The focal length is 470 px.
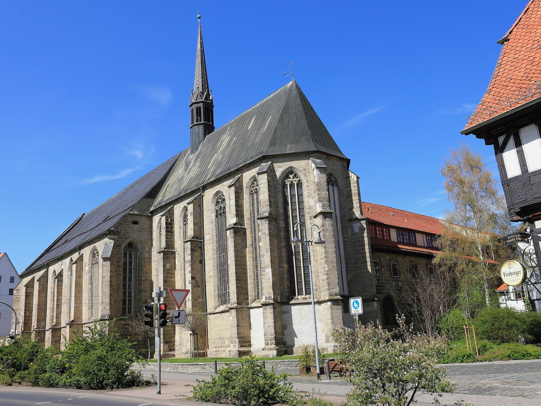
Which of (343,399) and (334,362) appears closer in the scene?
(343,399)

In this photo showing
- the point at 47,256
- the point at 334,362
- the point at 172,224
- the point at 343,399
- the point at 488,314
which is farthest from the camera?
the point at 47,256

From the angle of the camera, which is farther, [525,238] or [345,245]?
[345,245]

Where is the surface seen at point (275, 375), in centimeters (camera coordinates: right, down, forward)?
(11, 387, 1059)

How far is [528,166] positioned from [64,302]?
39.6 metres

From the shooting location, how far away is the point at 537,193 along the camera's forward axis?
16.1 meters

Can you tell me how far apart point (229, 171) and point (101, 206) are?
30.7 meters

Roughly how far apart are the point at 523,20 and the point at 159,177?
99.7 ft

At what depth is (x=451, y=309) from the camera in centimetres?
2862

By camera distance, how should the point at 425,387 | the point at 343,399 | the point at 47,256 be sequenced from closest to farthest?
1. the point at 425,387
2. the point at 343,399
3. the point at 47,256

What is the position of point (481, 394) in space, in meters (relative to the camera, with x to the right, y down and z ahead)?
(4.69, 4.24, 10.48)

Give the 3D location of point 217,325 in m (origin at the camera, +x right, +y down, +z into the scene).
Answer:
(-3.16, 7.31, 28.17)

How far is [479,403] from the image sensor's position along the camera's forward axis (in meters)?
9.12

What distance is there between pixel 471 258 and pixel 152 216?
2347 cm

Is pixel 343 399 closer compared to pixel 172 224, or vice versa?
pixel 343 399

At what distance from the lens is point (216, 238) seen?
30.0 metres

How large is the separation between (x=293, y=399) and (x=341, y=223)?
17647mm

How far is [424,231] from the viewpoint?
37.6 metres

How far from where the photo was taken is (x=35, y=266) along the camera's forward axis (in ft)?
173

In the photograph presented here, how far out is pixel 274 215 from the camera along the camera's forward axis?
25766mm

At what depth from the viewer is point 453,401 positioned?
9.62 m

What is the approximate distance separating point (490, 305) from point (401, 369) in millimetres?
18586

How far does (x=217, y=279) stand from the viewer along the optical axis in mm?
29172
